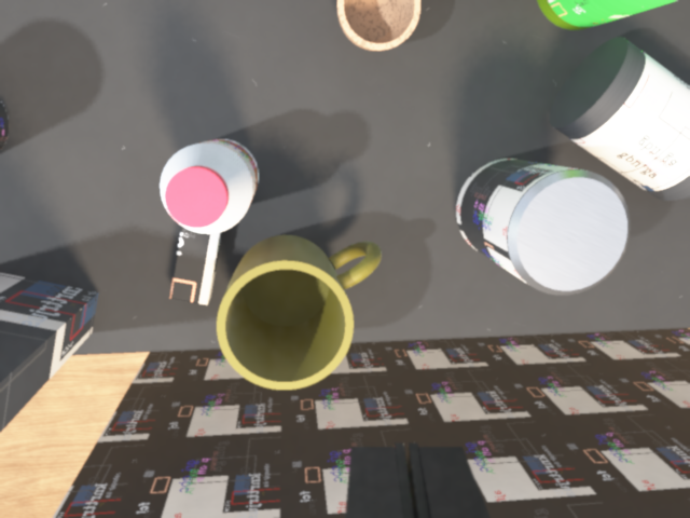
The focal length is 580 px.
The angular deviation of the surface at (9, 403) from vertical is 0°.
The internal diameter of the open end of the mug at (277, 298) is 2.8 inches.
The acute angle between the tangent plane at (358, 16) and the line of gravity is 90°.
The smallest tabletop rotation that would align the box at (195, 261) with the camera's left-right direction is 77°.
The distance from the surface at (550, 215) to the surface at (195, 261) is 9.2 inches.
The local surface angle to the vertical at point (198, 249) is 90°.
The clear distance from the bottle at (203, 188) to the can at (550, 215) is 5.8 inches.
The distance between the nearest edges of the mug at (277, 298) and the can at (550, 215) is 2.6 inches.
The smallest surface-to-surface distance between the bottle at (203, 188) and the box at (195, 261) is 0.4 inches.
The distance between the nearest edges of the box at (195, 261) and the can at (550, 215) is 6.7 inches.
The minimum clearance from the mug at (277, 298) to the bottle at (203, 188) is 1.0 inches.
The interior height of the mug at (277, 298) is 3.6 inches.
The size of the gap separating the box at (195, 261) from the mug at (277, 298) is 0.6 inches.
